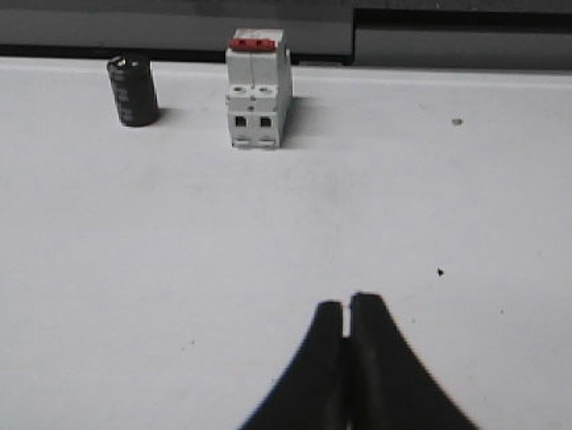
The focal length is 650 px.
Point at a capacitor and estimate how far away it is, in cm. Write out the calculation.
Pixel: (129, 70)
Endpoints: (126, 55), (142, 125)
Size in the image = sqrt((142 - 126)**2 + (125 - 55)**2) = 72 px
Real size ~ 5.3 cm
Distance = focal length * real size / size in the image = 650 * 5.3 / 72 = 47.8 cm
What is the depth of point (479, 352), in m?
0.317
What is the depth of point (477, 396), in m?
0.296
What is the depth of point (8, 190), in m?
0.429
